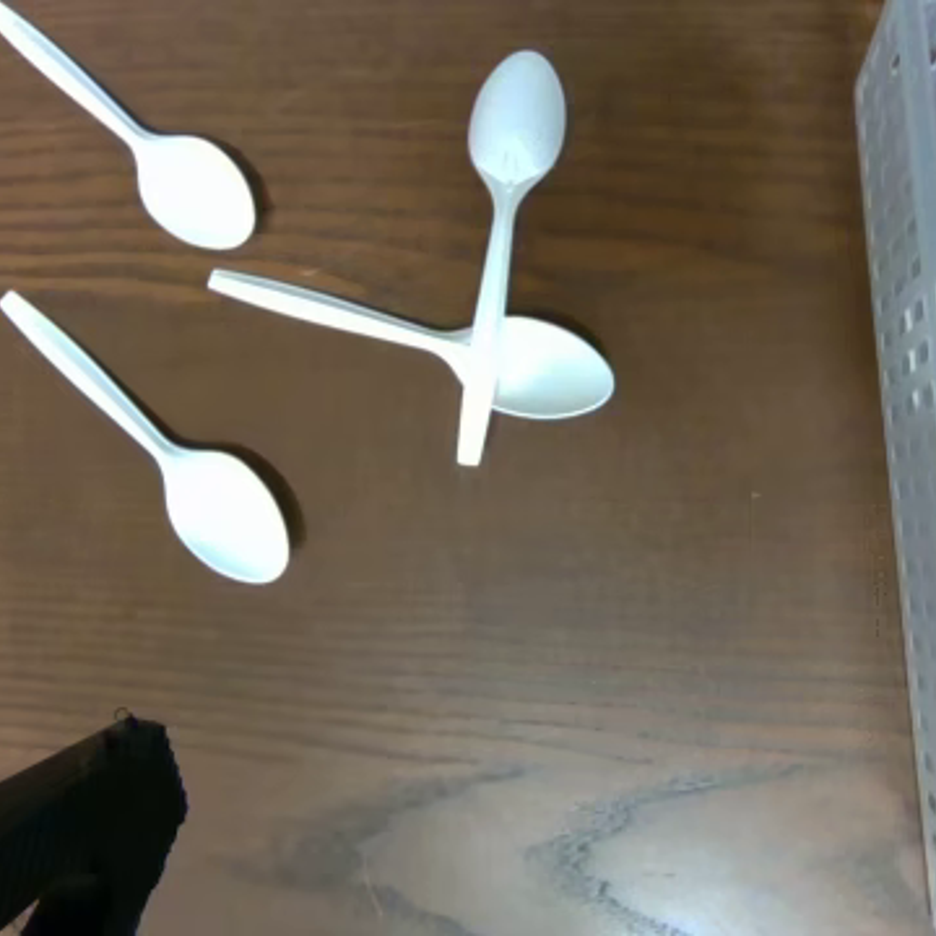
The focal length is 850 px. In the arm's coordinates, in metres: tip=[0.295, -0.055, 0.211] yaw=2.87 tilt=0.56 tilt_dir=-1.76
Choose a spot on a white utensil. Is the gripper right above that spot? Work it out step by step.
White utensil: at (222, 505)
Going straight down, the gripper lands at: (585, 621)
Error right in the picture ≈ -0.138 m
Error up in the picture ≈ 0.040 m
Picture right, in the arm's axes = (cos(yaw), sin(yaw)) = (cos(2.87), sin(2.87)) = (-0.963, 0.268)
Picture up, in the arm's axes = (-sin(yaw), cos(yaw)) = (-0.268, -0.963)
Move = error right × picture right + error up × picture up = -0.138 × (-0.963, 0.268) + 0.040 × (-0.268, -0.963) = (0.122, -0.076) m
Target = tip + move = (0.295, -0.055) + (0.122, -0.076) = (0.417, -0.131) m
Distance to move = √(0.122² + (-0.076)²) = 0.144 m
Lined up (within 0.02 m)? 0.144 ≥ 0.02, so no
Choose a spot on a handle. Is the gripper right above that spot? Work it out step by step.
Handle: at (66, 354)
Going straight down, the gripper lands at: (585, 621)
Error right in the picture ≈ -0.209 m
Error up in the picture ≈ 0.102 m
Picture right, in the arm's axes = (cos(yaw), sin(yaw)) = (cos(2.87), sin(2.87)) = (-0.963, 0.268)
Picture up, in the arm's axes = (-sin(yaw), cos(yaw)) = (-0.268, -0.963)
Move = error right × picture right + error up × picture up = -0.209 × (-0.963, 0.268) + 0.102 × (-0.268, -0.963) = (0.174, -0.154) m
Target = tip + move = (0.295, -0.055) + (0.174, -0.154) = (0.469, -0.209) m
Distance to move = √(0.174² + (-0.154)²) = 0.232 m
Lined up (within 0.02 m)? 0.232 ≥ 0.02, so no
